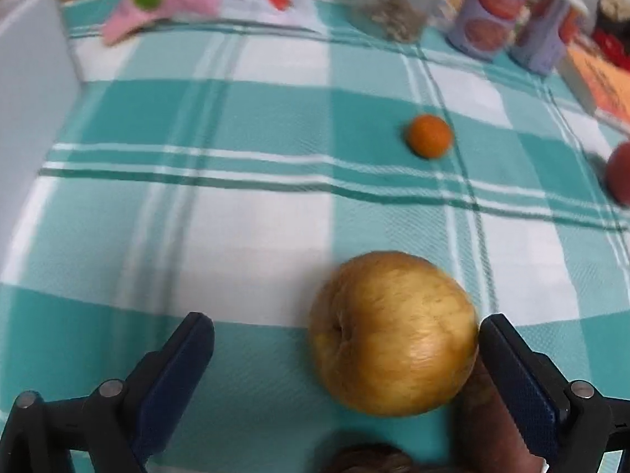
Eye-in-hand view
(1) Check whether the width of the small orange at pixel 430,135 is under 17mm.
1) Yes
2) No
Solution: 2)
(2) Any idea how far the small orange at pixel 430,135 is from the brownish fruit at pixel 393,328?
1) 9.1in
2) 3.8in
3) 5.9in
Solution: 3)
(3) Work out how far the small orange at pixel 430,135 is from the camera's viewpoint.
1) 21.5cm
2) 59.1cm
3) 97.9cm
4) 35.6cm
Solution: 1)
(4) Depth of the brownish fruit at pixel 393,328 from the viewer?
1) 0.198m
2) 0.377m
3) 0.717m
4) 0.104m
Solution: 4)
